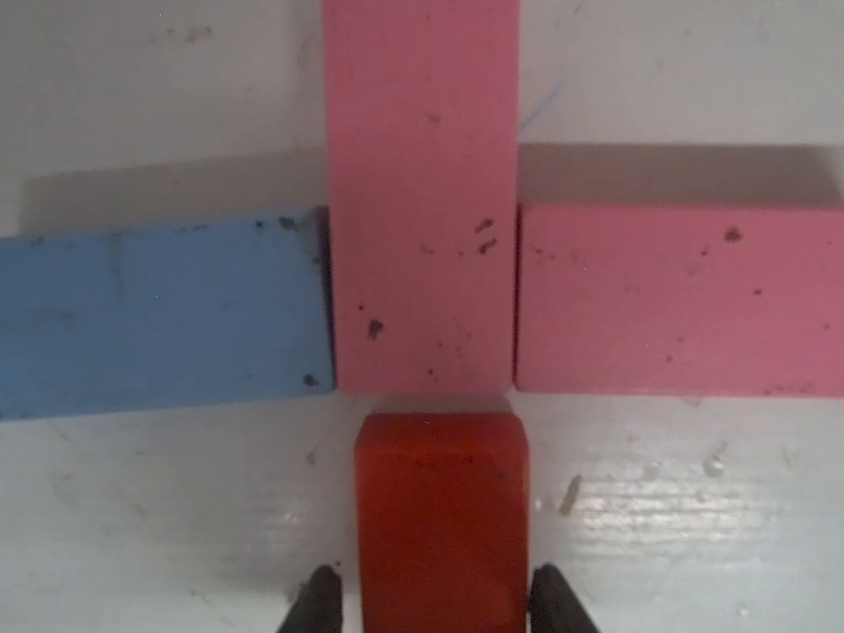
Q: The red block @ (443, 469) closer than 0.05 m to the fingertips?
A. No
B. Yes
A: B
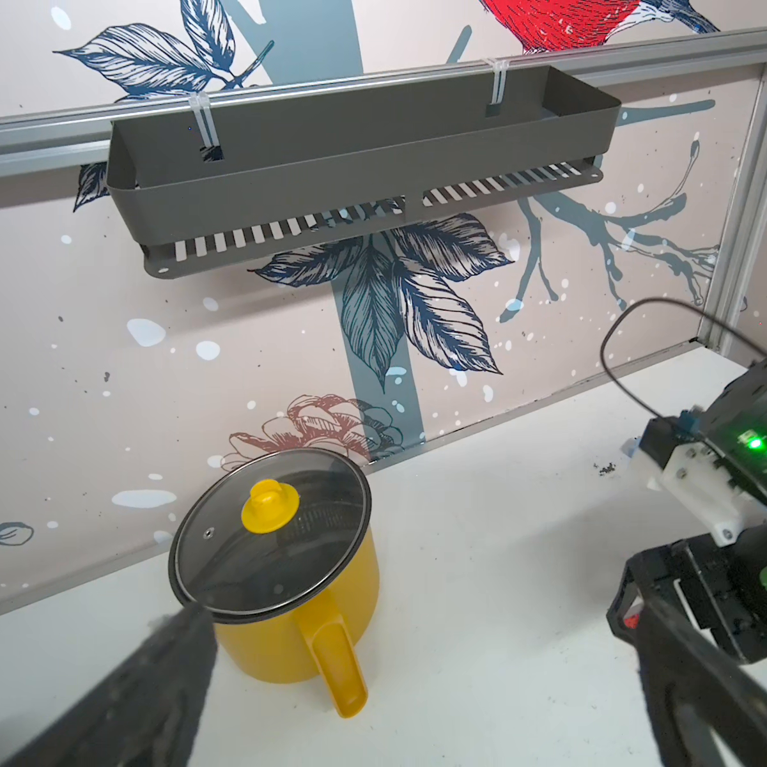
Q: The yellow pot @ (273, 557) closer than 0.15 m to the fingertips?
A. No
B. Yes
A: A
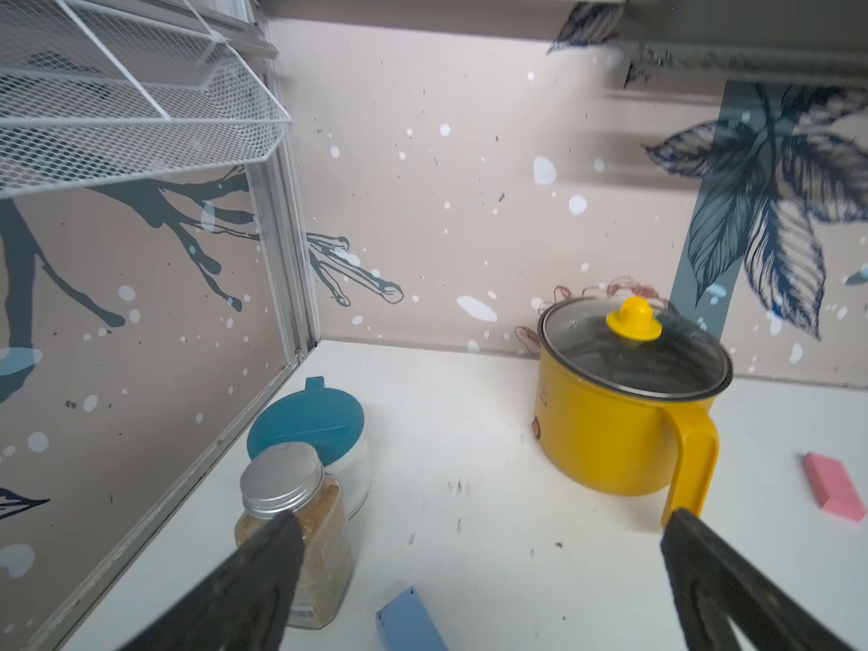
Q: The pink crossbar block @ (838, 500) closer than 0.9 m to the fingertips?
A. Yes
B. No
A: A
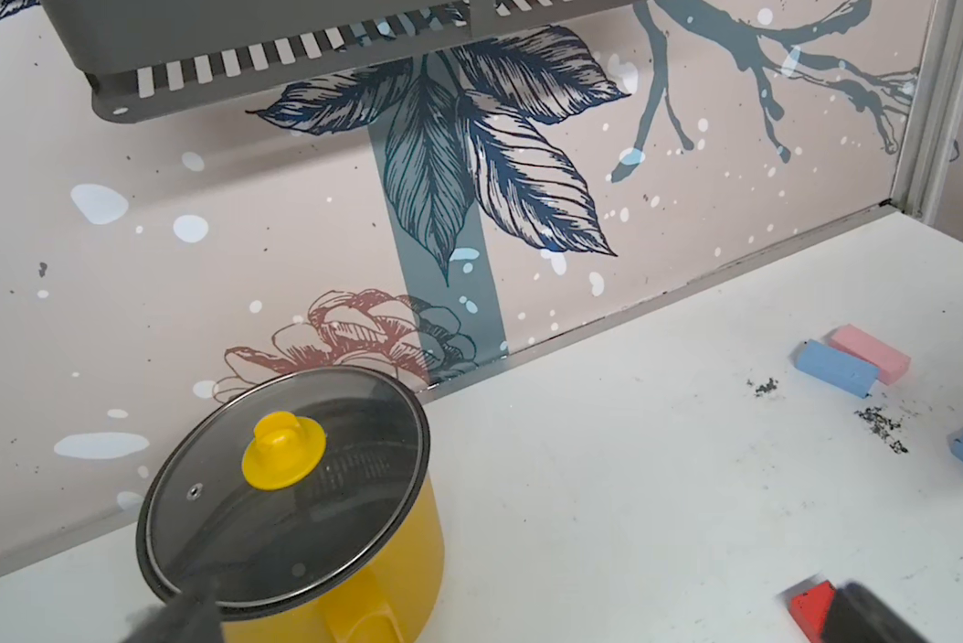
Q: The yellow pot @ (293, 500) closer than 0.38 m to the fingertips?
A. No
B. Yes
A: B
